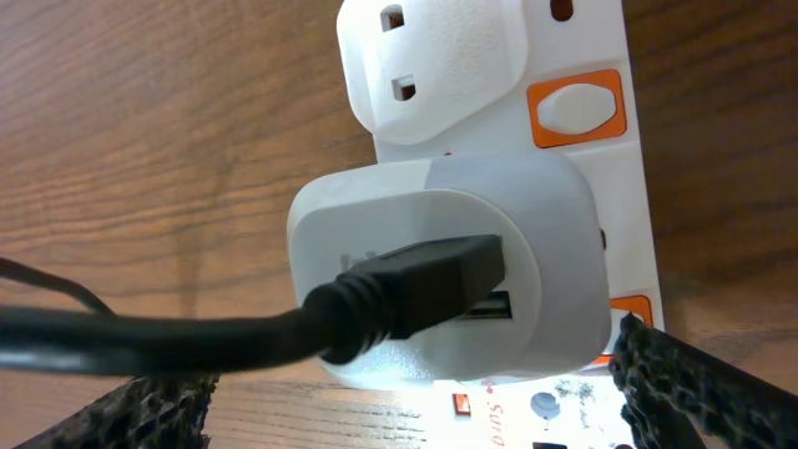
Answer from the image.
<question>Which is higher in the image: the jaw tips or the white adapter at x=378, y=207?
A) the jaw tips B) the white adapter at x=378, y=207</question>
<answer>B) the white adapter at x=378, y=207</answer>
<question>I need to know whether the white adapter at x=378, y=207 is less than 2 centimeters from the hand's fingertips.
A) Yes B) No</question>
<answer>B) No</answer>
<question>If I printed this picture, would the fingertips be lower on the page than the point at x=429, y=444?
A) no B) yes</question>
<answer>A) no</answer>
